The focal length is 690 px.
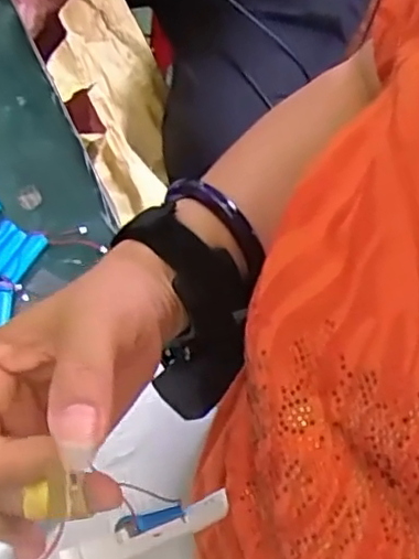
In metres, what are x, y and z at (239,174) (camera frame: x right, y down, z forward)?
(0.015, -0.053, 0.355)

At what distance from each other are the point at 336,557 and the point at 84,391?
0.099 metres

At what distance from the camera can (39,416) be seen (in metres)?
0.271

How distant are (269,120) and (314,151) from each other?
0.039 metres

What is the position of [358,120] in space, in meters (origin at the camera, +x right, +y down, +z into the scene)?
(0.056, -0.060, 0.263)

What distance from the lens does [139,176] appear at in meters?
0.814

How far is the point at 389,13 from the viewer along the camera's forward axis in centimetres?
32.2

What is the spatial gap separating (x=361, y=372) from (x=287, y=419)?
0.115ft

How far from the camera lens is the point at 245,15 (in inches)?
34.17

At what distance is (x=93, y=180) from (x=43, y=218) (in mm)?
59

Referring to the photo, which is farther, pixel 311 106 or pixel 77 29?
pixel 77 29

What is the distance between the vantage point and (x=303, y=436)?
9.47 inches

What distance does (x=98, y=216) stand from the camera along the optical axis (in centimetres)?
59.1

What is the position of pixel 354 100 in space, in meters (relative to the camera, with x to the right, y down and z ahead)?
(0.072, -0.088, 0.346)

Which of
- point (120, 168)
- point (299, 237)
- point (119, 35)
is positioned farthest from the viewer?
point (119, 35)

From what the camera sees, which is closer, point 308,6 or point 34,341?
point 34,341

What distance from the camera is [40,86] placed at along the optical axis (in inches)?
25.72

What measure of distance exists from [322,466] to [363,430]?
0.078 ft

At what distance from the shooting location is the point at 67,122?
0.657 metres

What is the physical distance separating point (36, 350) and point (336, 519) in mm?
127

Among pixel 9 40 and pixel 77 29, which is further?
pixel 77 29

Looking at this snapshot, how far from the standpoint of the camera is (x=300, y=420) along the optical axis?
0.798 feet

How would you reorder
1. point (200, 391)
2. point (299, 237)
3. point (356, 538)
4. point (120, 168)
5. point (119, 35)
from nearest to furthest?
point (356, 538) → point (299, 237) → point (200, 391) → point (120, 168) → point (119, 35)
